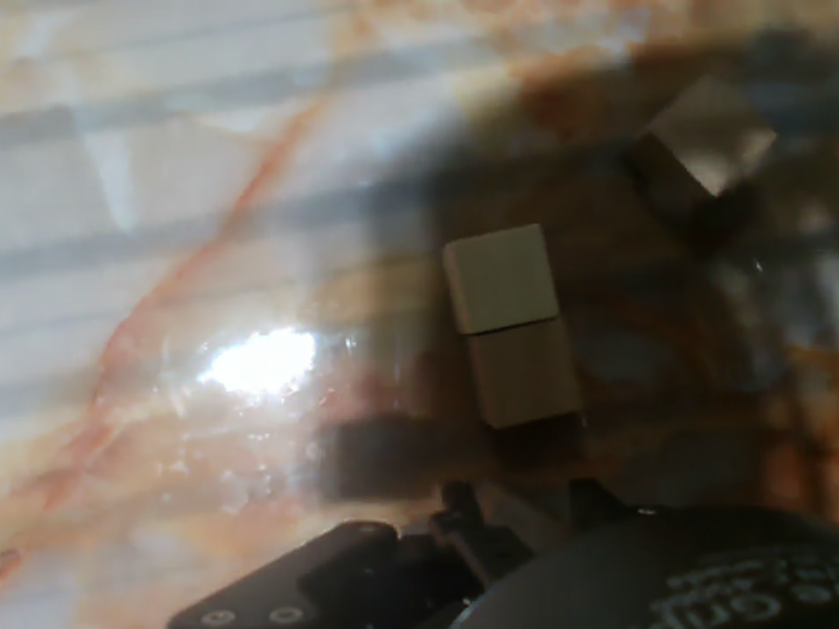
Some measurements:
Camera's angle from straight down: 5°
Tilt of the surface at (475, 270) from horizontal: 3°
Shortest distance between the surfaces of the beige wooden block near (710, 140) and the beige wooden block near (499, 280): 46 millimeters
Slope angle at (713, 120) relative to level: 2°
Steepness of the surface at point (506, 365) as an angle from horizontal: 4°
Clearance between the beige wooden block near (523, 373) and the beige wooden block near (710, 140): 60 millimeters
